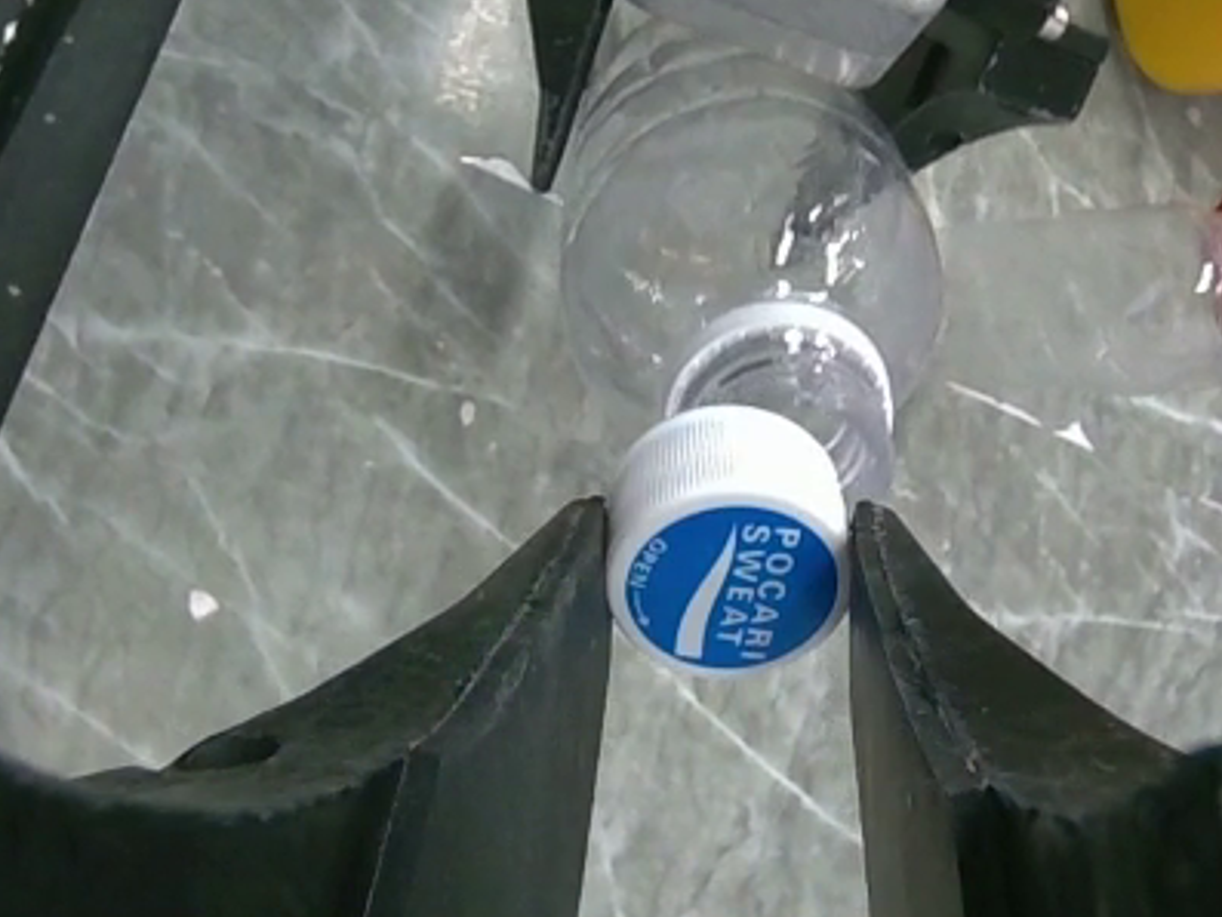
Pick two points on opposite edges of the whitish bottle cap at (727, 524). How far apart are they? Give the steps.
Physical size: about 3.2 cm
Edge pixels: (727, 407), (727, 675)
Apparent size = 675 - 407 = 268 px
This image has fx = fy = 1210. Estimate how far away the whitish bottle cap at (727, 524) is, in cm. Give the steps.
Depth = focal length * physical size / apparent size = 1210 * 3.2 / 268 = 14.4 cm
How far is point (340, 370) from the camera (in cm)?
41.0
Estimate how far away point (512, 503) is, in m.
0.443
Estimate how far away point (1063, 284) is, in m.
0.403
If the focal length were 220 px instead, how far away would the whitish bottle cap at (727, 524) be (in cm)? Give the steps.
Depth = focal length * physical size / apparent size = 220 * 3.2 / 268 = 2.6 cm
